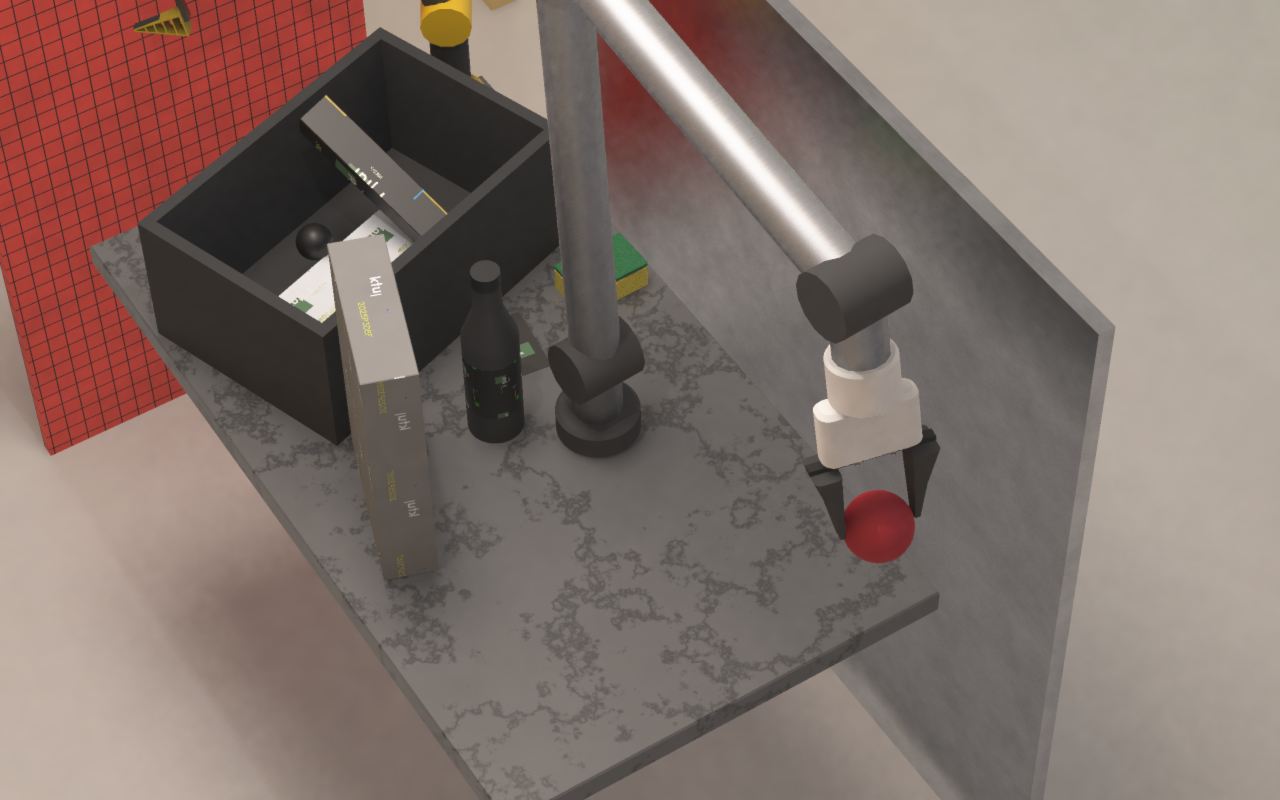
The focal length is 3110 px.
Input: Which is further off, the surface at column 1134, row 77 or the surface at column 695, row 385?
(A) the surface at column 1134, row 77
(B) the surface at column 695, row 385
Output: (A)
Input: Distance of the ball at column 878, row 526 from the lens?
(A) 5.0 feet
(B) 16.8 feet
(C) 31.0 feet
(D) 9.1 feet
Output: (D)
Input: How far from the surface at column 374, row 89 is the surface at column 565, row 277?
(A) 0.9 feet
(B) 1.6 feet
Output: (B)
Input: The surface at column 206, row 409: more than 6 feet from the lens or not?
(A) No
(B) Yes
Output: (B)
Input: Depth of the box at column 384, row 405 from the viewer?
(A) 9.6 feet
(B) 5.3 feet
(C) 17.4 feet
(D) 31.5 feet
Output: (A)
